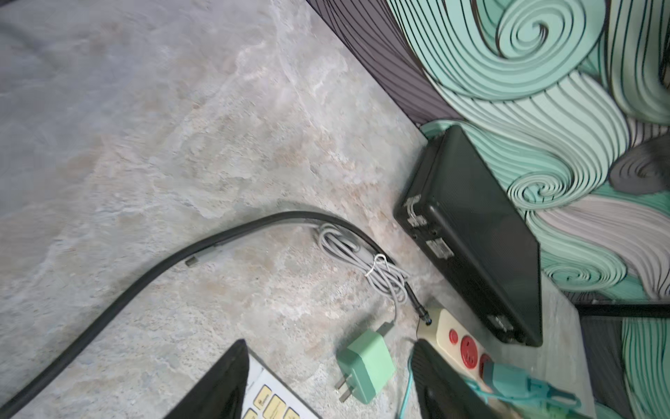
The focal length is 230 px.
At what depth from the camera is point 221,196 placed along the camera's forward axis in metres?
0.213

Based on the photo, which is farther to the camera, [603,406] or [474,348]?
[603,406]

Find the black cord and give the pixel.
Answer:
(162, 268)

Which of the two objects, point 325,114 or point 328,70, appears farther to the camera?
point 328,70

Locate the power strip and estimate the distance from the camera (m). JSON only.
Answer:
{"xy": [460, 340], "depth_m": 0.302}

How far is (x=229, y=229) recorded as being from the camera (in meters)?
0.202

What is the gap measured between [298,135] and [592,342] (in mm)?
968

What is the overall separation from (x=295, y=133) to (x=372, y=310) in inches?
8.45

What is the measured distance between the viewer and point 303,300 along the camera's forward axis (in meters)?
0.230

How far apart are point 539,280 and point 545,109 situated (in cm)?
27.2

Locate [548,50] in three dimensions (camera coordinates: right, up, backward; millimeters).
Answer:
(315, 221, -338)

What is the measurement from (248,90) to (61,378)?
25.8cm

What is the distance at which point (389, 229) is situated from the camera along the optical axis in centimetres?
32.5

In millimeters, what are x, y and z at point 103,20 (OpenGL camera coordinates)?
(-191, 152, -197)

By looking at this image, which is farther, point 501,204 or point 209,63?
point 501,204

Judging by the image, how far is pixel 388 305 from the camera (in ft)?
0.948

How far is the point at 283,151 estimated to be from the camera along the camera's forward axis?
10.32 inches

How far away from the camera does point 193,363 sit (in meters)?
0.171

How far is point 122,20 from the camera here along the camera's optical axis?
0.205 meters
